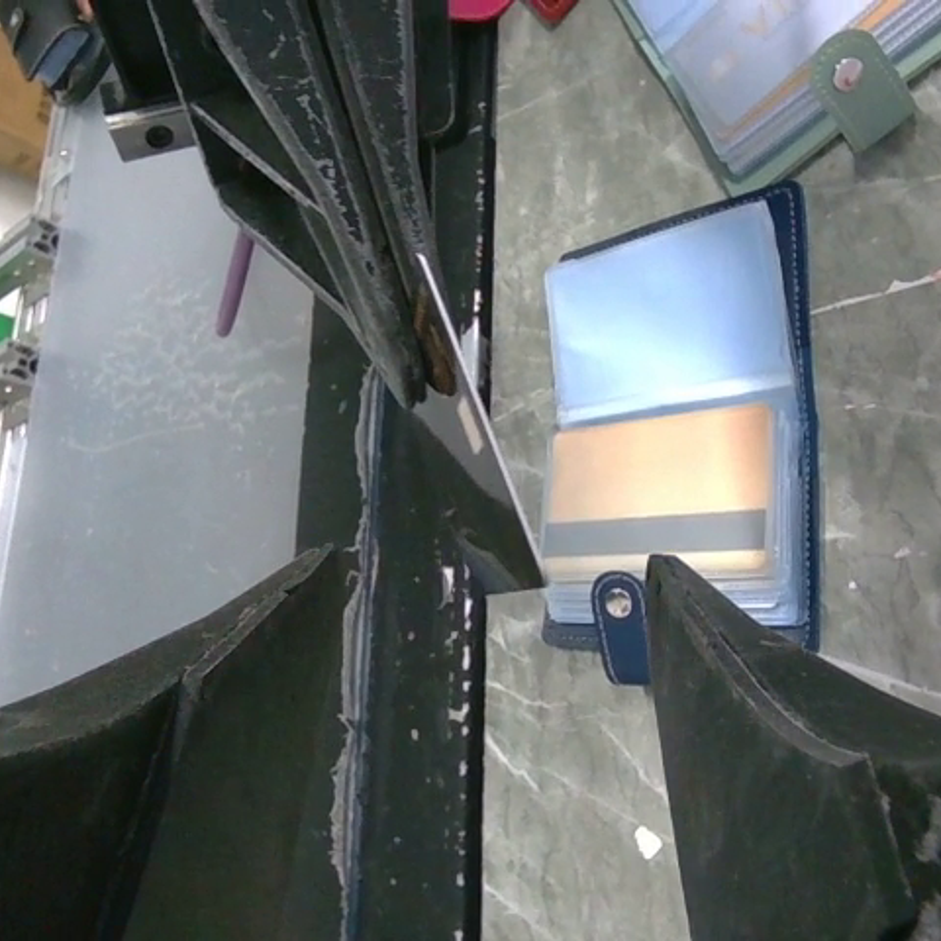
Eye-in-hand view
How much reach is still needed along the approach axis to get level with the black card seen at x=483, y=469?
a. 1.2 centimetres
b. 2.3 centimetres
b
